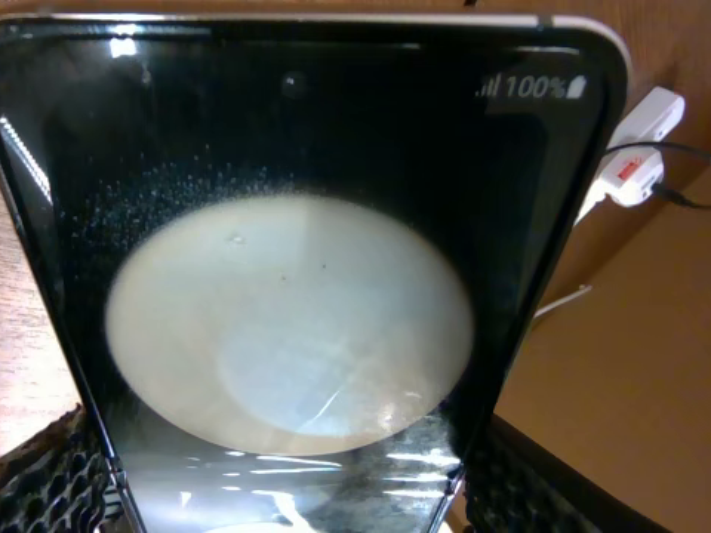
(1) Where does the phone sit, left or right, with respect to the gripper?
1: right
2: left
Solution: 1
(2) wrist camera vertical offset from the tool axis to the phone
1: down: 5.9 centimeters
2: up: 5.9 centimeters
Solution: 2
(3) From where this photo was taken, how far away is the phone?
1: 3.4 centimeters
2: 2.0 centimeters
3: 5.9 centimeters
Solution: 3
